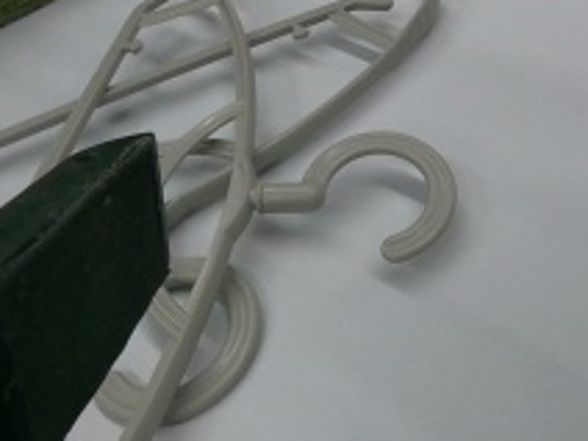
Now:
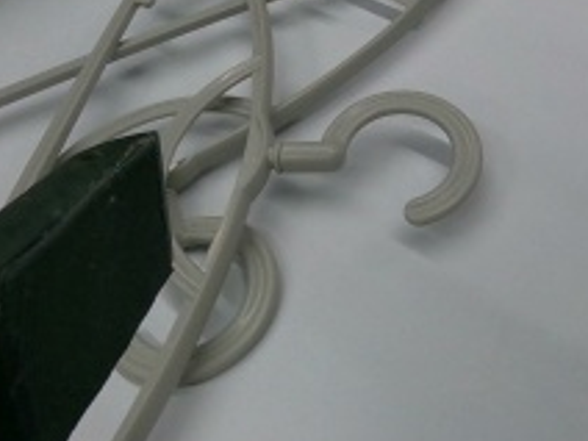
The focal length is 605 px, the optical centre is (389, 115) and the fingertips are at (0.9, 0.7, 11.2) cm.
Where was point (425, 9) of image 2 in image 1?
[403, 51]
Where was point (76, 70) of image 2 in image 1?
[65, 115]
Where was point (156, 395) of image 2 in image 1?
[140, 431]
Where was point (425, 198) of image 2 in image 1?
[402, 235]
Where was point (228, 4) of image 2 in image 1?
[214, 48]
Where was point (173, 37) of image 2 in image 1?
[160, 81]
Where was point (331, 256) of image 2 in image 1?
[312, 294]
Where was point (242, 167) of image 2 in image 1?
[225, 208]
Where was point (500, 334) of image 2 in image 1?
[477, 365]
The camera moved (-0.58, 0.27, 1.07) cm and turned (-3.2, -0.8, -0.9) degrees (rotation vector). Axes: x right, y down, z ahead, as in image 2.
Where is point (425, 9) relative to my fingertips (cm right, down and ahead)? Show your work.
Same point in image 1: (403, 51)
Lens distortion: small
With the camera's turn undone = (403, 51) rotated by (3.2, 0.8, 0.9) degrees = (413, 17)
Shift in x = 413 - 425 = -12 px
Pixels from centre = 413 - 389 = 24 px
Depth = (focal length * move right - pixels from centre * move ahead) / shift = (605 * (-0.58) - 24 * 1.07) / (-12) = (-350.9 - 25.68) / (-12) = -376.58 / (-12) = 31.4 cm
Right of the camera = (x - centre x) * depth / focal length = (425 - 389) * 31.4 / 605 = 1.9 cm
Down from the camera = (y - centre y) * depth / focal length = (9 - 115) * 31.4 / 605 = -5.5 cm
Offset = (right, down, depth) - fingertips = (1.9, -5.5, 31.4) - (0.9, 0.7, 11.2) = (1.0, -6.2, 20.2) cm
Would closing now pinch that exact spot? no
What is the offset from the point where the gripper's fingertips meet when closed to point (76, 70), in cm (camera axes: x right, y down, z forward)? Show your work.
Same point in image 1: (65, 115)
Lens distortion: small
With the camera's turn undone = (65, 115) rotated by (3.2, 0.8, 0.9) degrees = (76, 76)
Shift in y = 76 - 70 = 6 px, too small to triangulate
Estimated depth ≈ 30.8 cm
Right of the camera ≈ -16.1 cm
Down from the camera ≈ -2.3 cm
Offset = (right, down, depth) - fingertips = (-16.1, -2.3, 30.8) - (0.9, 0.7, 11.2) = (-17.0, -3.0, 19.6) cm
Would closing now pinch that exact spot? no
